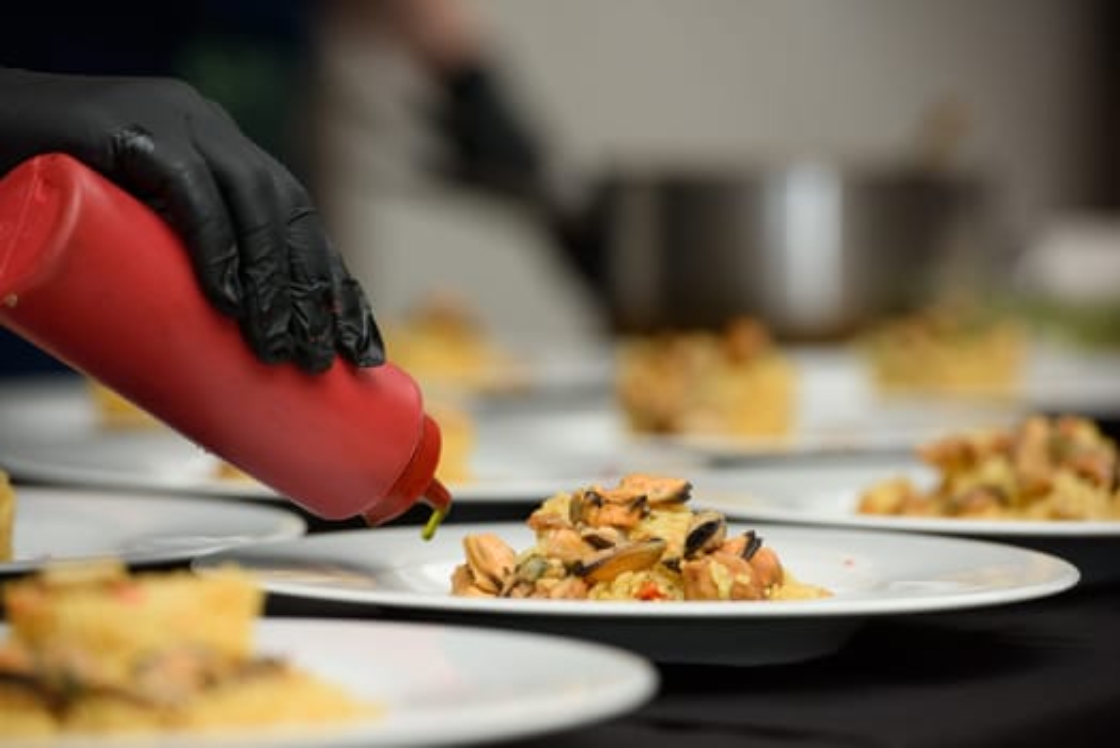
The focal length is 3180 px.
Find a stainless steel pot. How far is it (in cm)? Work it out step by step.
Position in the image: (781, 244)
Edges: (610, 253), (977, 214)
Size in the image = sqrt((977 - 610)^2 + (253 - 214)^2) = 369 px
Physical size ≈ 29.8 cm
Distance from the camera = focal length * physical size / size in the image = 3180 * 29.8 / 369 = 256.8 cm
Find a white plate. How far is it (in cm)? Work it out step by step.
Position in the image: (670, 627)
Edges: (195, 563), (1074, 582)
Size in the image = sqrt((1074 - 195)^2 + (582 - 563)^2) = 879 px
Physical size ≈ 28.7 cm
Distance from the camera = focal length * physical size / size in the image = 3180 * 28.7 / 879 = 103.8 cm
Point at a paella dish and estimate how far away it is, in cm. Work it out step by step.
Position in the image: (627, 552)
Edges: (464, 548), (828, 590)
Size in the image = sqrt((828 - 464)^2 + (590 - 548)^2) = 366 px
Physical size ≈ 11.9 cm
Distance from the camera = focal length * physical size / size in the image = 3180 * 11.9 / 366 = 103.4 cm
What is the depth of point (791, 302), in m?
2.589
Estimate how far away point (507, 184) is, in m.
2.820
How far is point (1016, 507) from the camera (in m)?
1.267
